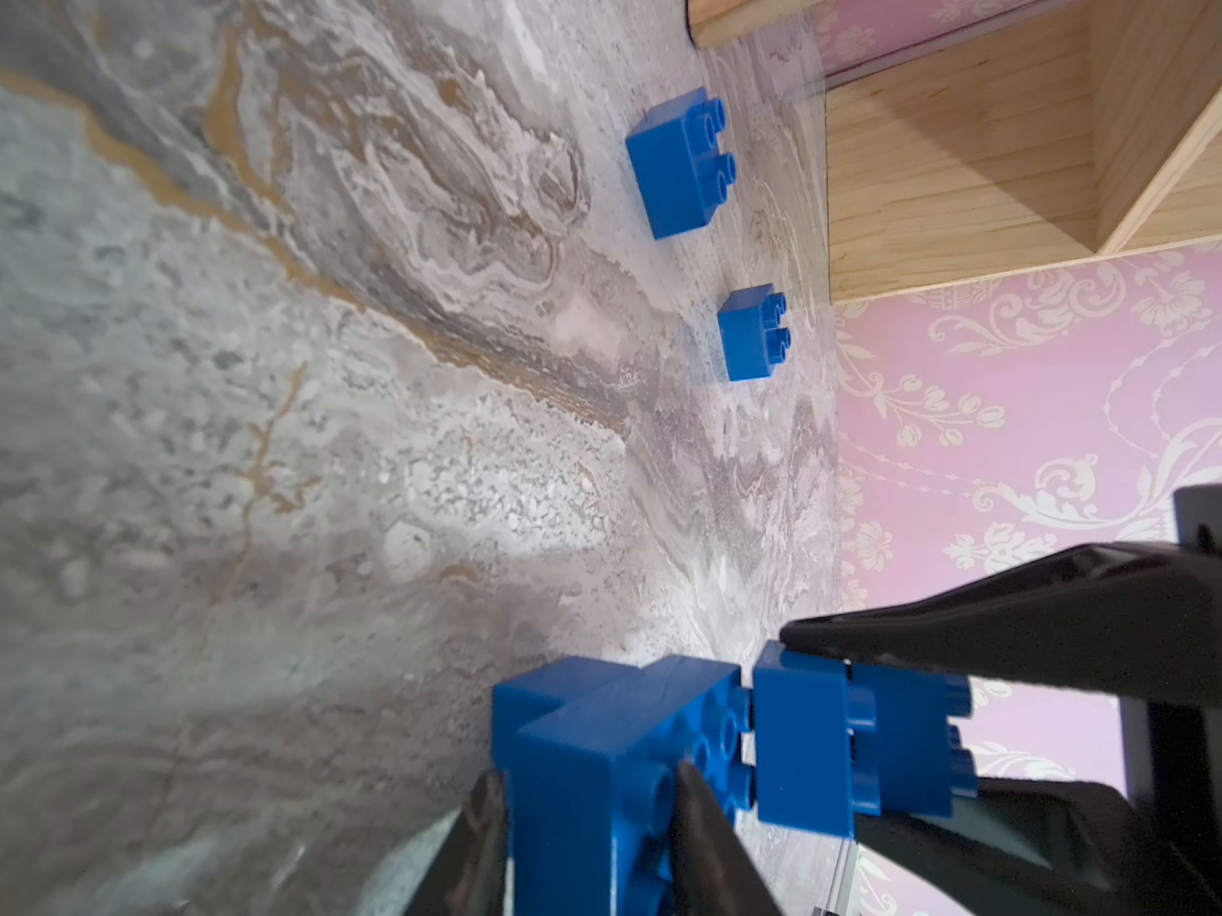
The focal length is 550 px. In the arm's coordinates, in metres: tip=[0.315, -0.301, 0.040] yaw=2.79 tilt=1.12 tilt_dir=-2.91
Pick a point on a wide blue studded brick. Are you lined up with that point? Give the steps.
Wide blue studded brick: pixel (593, 784)
Going straight down, the gripper lands at: (590, 792)
Error right in the picture: about -0.011 m
Error up in the picture: about 0.007 m
Picture right, in the arm's axes = (cos(yaw), sin(yaw)) = (cos(2.79), sin(2.79)) = (-0.939, 0.344)
Picture up, in the arm's axes = (-sin(yaw), cos(yaw)) = (-0.344, -0.939)
Move = error right * picture right + error up * picture up = -0.011 * (-0.939, 0.344) + 0.007 * (-0.344, -0.939) = (0.008, -0.010) m
Target = tip + move = (0.315, -0.301) + (0.008, -0.010) = (0.323, -0.311) m
Distance to move = sqrt(0.008^2 + (-0.010)^2) = 0.013 m
Lined up (within 0.02 m)? 0.013 < 0.02, so yes
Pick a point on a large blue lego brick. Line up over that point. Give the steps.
Large blue lego brick: pixel (686, 175)
Going straight down, the gripper lands at: (590, 792)
Error right in the picture: about 0.078 m
Error up in the picture: about 0.144 m
Picture right, in the arm's axes = (cos(yaw), sin(yaw)) = (cos(2.79), sin(2.79)) = (-0.939, 0.344)
Picture up, in the arm's axes = (-sin(yaw), cos(yaw)) = (-0.344, -0.939)
Move = error right * picture right + error up * picture up = 0.078 * (-0.939, 0.344) + 0.144 * (-0.344, -0.939) = (-0.123, -0.108) m
Target = tip + move = (0.315, -0.301) + (-0.123, -0.108) = (0.192, -0.409) m
Distance to move = sqrt((-0.123)^2 + (-0.108)^2) = 0.164 m
Lined up before moving (within 0.02 m)? 0.164 >= 0.02, so no
